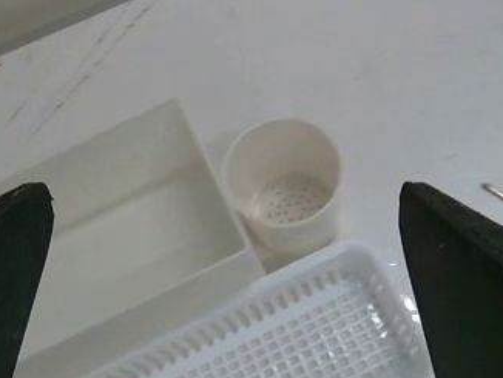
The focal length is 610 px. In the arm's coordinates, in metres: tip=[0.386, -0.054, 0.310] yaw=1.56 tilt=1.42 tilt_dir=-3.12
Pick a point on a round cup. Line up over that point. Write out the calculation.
Round cup: pixel (281, 172)
Going straight down, the gripper lands at: (316, 376)
Offset right in the image: about -0.018 m
Offset up in the image: about 0.148 m
Image right, in the arm's axes = (cos(yaw), sin(yaw)) = (cos(1.56), sin(1.56)) = (0.011, 1.000)
Image up, in the arm's axes = (-sin(yaw), cos(yaw)) = (-1.000, 0.011)
Move = offset right * image right + offset up * image up = -0.018 * (0.011, 1.000) + 0.148 * (-1.000, 0.011) = (-0.148, -0.016) m
Target = tip + move = (0.386, -0.054) + (-0.148, -0.016) = (0.238, -0.070) m
Distance to move = sqrt((-0.148)^2 + (-0.016)^2) = 0.149 m
Already lined up (within 0.02 m)? 0.149 >= 0.02, so no
